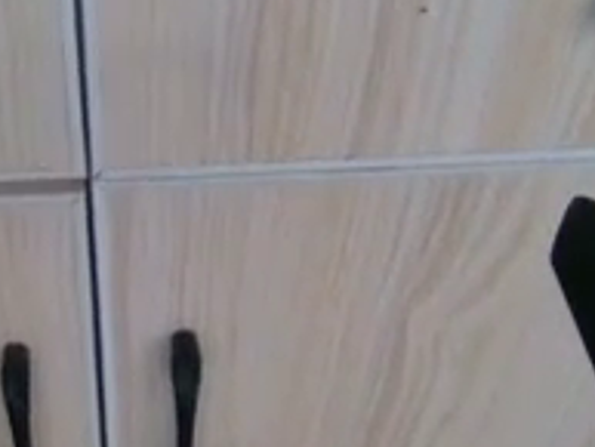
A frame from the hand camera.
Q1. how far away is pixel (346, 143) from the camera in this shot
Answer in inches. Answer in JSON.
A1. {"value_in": 14.8}

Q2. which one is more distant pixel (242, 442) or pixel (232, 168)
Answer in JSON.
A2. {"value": "pixel (242, 442)"}

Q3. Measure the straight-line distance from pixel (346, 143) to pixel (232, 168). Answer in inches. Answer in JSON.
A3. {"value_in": 1.6}

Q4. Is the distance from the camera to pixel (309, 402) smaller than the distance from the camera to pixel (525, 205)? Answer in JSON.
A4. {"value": false}

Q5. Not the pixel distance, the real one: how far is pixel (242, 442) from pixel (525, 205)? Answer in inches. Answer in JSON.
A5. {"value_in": 7.4}

